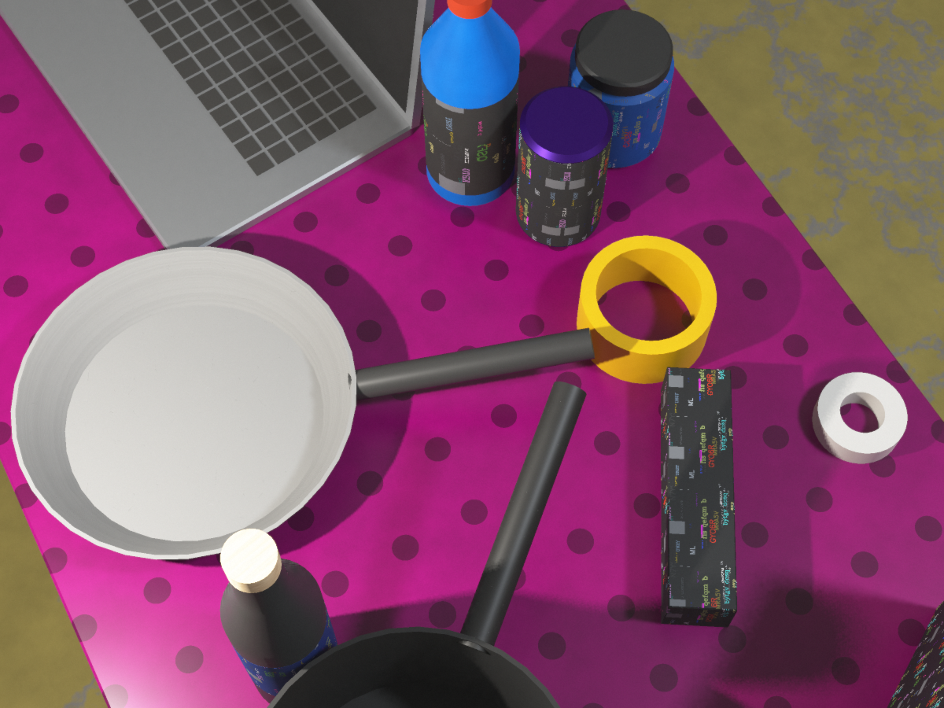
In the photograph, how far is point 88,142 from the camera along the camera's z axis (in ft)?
3.792

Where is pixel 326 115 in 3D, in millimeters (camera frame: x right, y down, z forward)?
(-116, -190, 1153)

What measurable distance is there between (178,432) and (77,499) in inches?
3.34

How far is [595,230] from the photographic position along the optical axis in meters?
1.118

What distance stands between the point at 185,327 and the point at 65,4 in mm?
325

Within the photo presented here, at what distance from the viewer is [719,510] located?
0.973m

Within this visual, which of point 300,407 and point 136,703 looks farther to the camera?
point 300,407

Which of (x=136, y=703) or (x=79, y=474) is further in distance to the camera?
(x=79, y=474)

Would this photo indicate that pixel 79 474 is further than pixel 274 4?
No

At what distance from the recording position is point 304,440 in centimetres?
103.6

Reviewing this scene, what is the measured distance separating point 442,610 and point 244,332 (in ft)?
0.849

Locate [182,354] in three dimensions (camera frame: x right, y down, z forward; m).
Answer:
(-0.213, 0.000, 1.067)

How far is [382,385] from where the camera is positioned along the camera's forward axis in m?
1.010

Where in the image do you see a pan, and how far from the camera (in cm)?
(207, 399), 105.0 cm

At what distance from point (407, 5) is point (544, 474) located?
38.1 centimetres

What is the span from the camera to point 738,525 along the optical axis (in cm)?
101.1

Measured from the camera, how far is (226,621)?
829 mm

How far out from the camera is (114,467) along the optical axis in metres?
1.027
